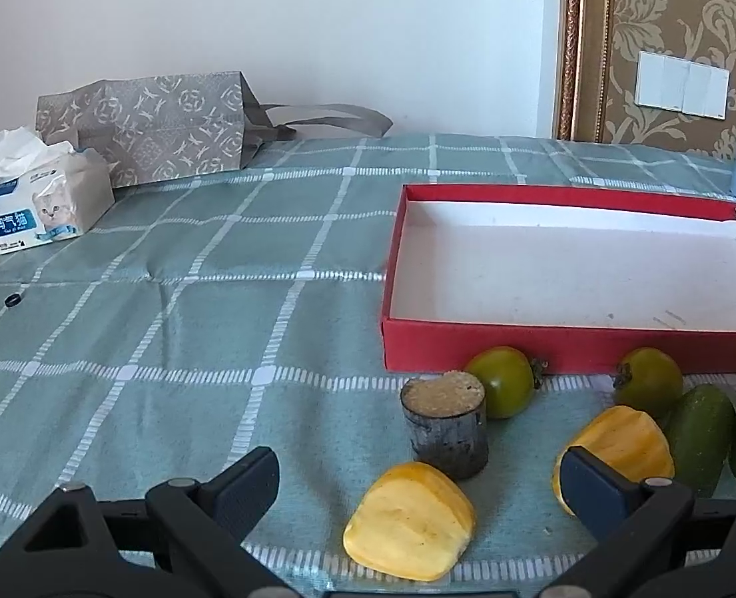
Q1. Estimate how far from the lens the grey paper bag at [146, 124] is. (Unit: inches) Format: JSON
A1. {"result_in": 21.1}

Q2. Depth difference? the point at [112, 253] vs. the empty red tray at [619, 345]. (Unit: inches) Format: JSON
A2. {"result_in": 7.5}

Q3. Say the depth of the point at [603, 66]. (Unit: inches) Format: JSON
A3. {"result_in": 25.3}

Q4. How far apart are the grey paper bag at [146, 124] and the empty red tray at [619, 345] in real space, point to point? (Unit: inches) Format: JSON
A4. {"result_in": 21.8}

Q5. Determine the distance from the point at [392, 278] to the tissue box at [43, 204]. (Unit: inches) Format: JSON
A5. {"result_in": 15.4}

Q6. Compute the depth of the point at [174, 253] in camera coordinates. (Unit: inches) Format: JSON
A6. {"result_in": 15.9}

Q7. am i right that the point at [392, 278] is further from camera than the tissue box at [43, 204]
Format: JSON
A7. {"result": false}

